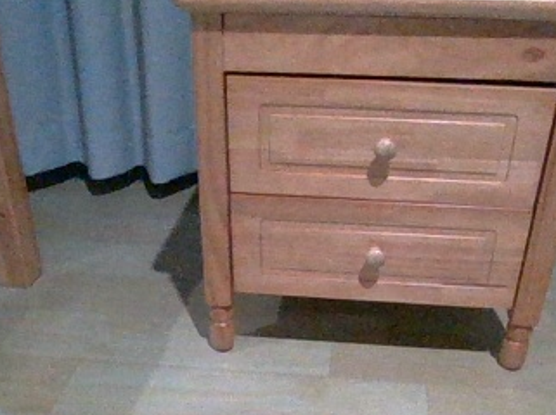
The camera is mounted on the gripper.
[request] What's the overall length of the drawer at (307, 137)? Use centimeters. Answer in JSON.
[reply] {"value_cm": 34.7}
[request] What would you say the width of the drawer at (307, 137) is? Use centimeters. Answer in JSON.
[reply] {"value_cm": 13.0}
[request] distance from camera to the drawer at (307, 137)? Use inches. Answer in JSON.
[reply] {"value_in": 30.4}
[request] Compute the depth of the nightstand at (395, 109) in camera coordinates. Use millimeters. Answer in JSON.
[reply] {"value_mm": 748}
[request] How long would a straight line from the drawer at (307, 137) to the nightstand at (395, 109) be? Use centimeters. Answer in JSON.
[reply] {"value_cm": 10.1}
